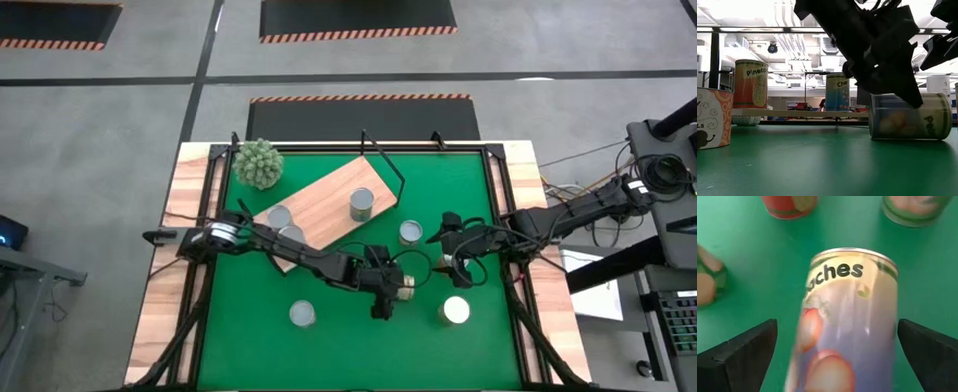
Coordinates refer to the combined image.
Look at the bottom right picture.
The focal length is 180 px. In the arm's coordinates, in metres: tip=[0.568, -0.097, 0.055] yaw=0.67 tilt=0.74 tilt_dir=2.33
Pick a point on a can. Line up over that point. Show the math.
Can: pixel (848, 332)
Going straight down, the gripper lands at: (838, 326)
Gap right in the picture: about 0.005 m
Gap up in the picture: about -0.007 m
Picture right, in the arm's axes = (cos(yaw), sin(yaw)) = (cos(0.67), sin(0.67)) = (0.784, 0.621)
Picture up, in the arm's axes = (-sin(yaw), cos(yaw)) = (-0.621, 0.784)
Move = gap right * picture right + gap up * picture up = 0.005 * (0.784, 0.621) + (-0.007) * (-0.621, 0.784) = (0.008, -0.002) m
Target = tip + move = (0.568, -0.097) + (0.008, -0.002) = (0.576, -0.099) m
Length of the move = sqrt(0.008^2 + (-0.002)^2) = 0.008 m
Lined up before the move (within 0.02 m)? 0.008 < 0.02, so yes
